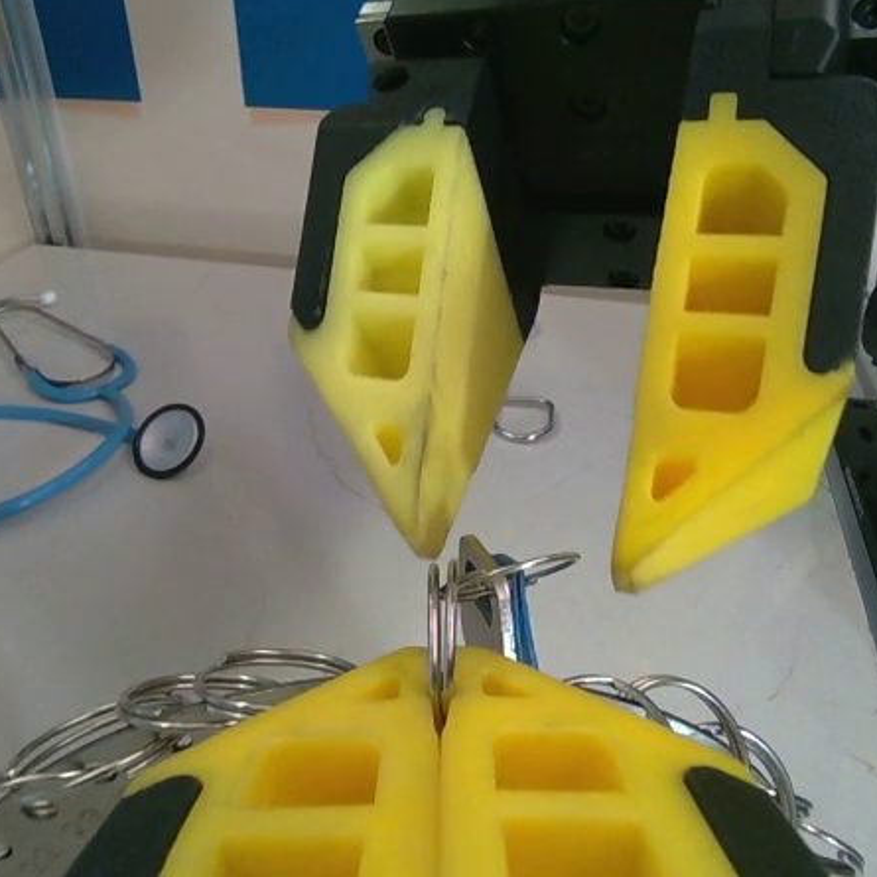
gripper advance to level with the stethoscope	33 cm
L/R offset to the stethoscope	left 16 cm
